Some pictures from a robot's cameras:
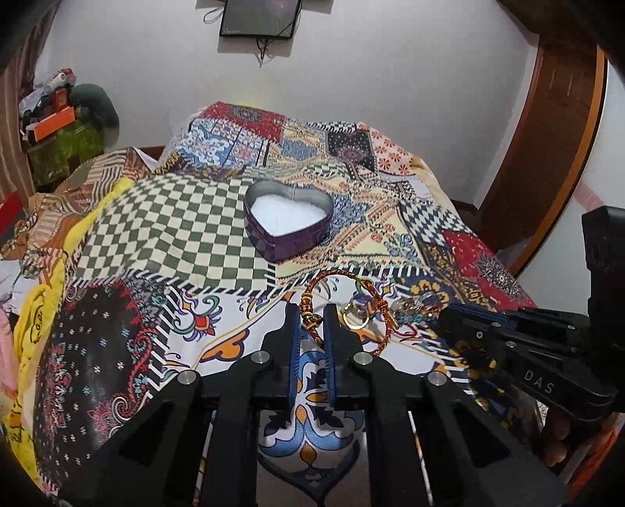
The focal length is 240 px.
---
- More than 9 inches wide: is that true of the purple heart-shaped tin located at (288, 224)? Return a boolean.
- false
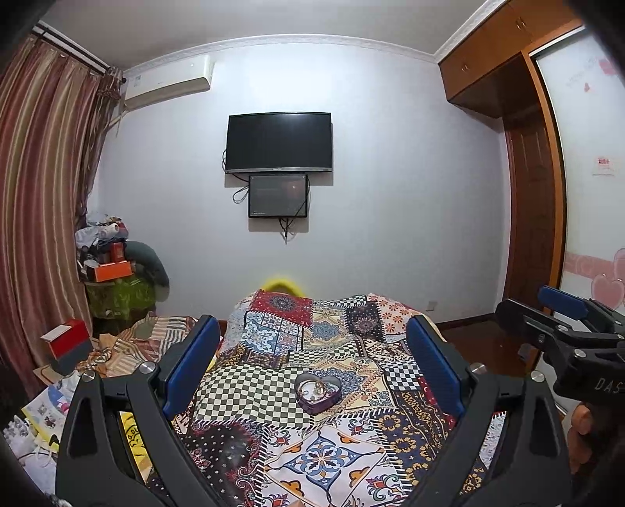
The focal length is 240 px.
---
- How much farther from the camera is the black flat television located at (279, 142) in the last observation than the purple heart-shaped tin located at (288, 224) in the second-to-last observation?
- 48.4 inches
